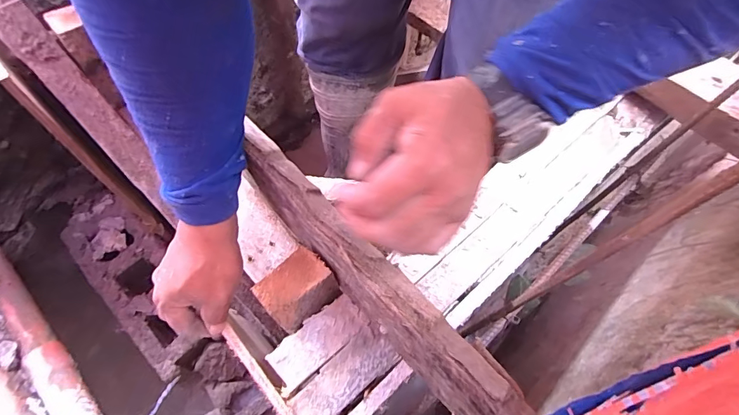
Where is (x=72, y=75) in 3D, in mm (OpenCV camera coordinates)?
(-383, -170, 528)

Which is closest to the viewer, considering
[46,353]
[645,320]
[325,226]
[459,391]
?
[459,391]

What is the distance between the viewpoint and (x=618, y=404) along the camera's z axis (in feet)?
0.61

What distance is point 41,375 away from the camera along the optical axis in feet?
1.90

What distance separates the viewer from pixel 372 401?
381 mm

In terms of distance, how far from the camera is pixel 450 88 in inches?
11.12

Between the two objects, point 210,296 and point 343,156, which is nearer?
point 210,296

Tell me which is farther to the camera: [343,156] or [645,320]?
[343,156]

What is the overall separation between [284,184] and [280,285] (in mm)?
91

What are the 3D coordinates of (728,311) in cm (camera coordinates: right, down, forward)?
(28.3, 8.2, 32.4)

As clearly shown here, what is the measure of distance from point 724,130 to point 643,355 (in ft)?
0.98

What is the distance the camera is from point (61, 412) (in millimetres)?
567

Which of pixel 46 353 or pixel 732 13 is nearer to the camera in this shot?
pixel 732 13

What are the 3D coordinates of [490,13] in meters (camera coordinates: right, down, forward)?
(0.126, -0.202, 0.428)

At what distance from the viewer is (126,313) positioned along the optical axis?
764 mm

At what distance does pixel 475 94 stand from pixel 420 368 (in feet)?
0.75

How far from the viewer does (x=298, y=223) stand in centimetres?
38.7

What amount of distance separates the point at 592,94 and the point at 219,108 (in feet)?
0.89

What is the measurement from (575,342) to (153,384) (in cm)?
75.5

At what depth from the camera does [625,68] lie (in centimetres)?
26.4

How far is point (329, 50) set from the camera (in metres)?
0.60

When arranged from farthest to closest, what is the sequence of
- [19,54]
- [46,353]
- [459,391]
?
[46,353]
[19,54]
[459,391]

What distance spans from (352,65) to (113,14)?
0.40 metres
